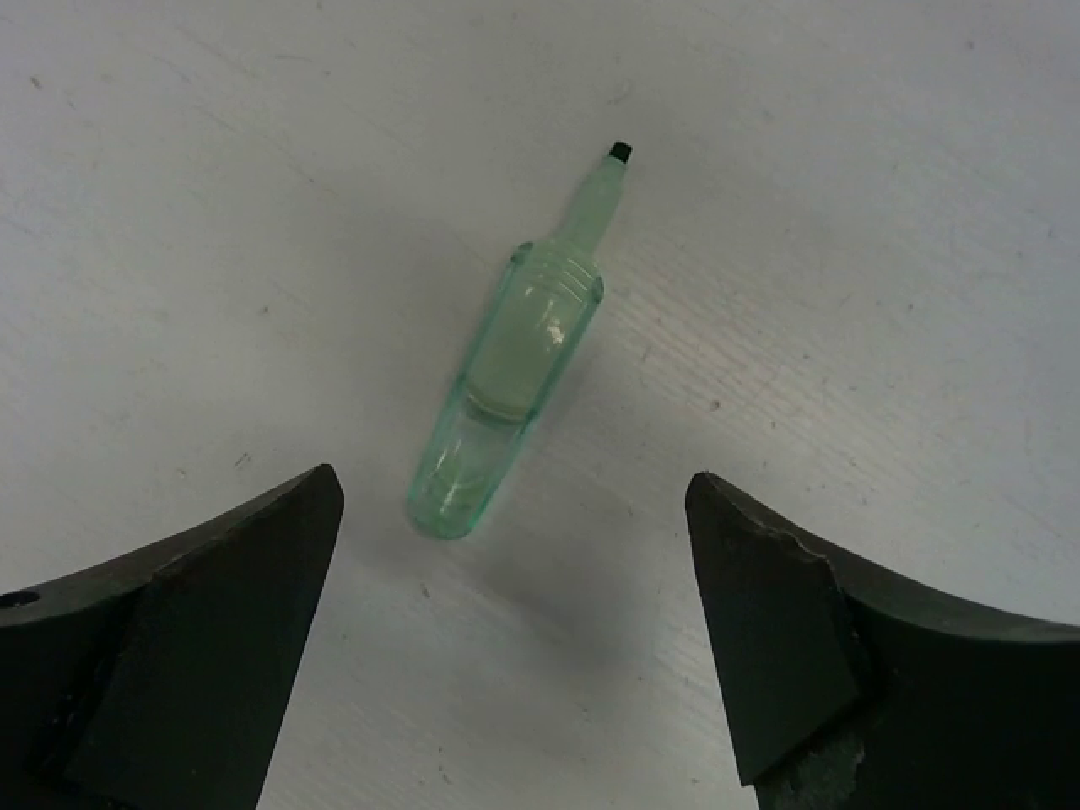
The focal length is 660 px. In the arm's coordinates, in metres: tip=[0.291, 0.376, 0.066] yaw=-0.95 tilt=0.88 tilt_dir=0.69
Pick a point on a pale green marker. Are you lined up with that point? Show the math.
Pale green marker: pixel (549, 296)
Where the gripper would land if lowered straight down: (530, 472)
Error right in the image: about 0.006 m
Error up in the image: about 0.048 m
Image right, in the arm's axes = (cos(yaw), sin(yaw)) = (cos(-0.95), sin(-0.95)) = (0.582, -0.813)
Image up, in the arm's axes = (-sin(yaw), cos(yaw)) = (0.813, 0.582)
Move = error right * image right + error up * image up = 0.006 * (0.582, -0.813) + 0.048 * (0.813, 0.582) = (0.043, 0.023) m
New position = tip + move = (0.291, 0.376) + (0.043, 0.023) = (0.334, 0.399) m
Length of the move = sqrt(0.043^2 + 0.023^2) = 0.049 m
Lined up (within 0.02 m)? 0.049 >= 0.02, so no
